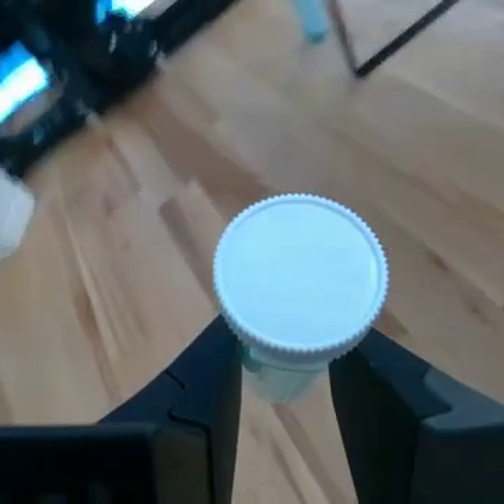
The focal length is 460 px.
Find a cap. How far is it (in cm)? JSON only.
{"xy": [298, 258], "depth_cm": 6.8}
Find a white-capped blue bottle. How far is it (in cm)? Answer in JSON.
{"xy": [314, 20], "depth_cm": 41.9}
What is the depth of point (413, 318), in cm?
25.3
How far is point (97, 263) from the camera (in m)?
0.402
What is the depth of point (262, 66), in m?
0.451
